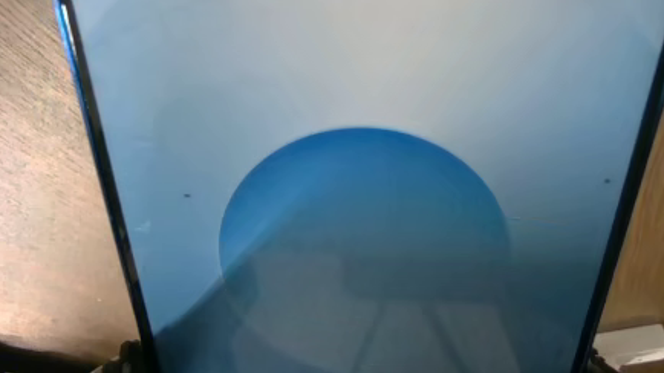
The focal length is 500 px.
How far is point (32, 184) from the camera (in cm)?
22.3
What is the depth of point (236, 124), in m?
0.064
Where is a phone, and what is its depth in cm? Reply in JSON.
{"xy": [371, 89], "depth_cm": 6.2}
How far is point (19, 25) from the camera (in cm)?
15.4
